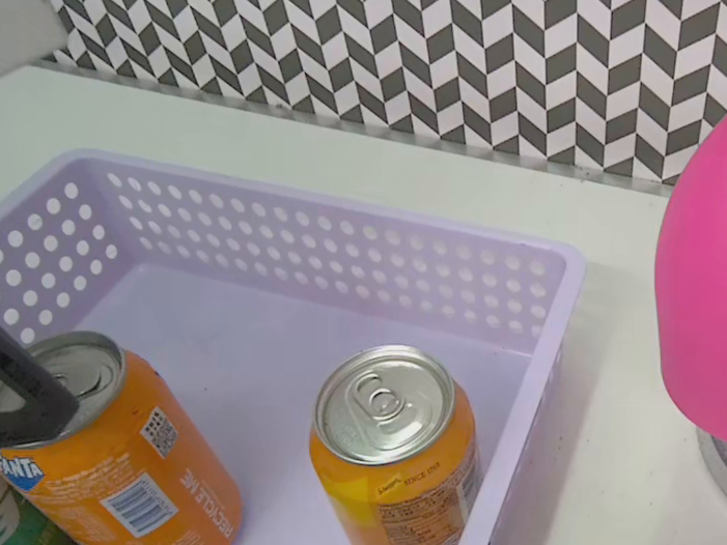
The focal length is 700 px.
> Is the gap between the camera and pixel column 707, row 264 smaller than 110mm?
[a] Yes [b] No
[b]
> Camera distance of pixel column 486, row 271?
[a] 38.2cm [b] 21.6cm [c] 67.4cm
[a]
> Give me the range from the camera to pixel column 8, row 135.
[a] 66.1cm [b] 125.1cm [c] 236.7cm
[a]
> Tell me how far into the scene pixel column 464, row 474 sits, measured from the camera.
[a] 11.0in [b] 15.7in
[a]
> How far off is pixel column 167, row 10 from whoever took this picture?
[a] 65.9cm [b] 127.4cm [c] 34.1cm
[a]
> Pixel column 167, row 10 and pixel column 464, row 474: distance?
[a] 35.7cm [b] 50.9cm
[b]
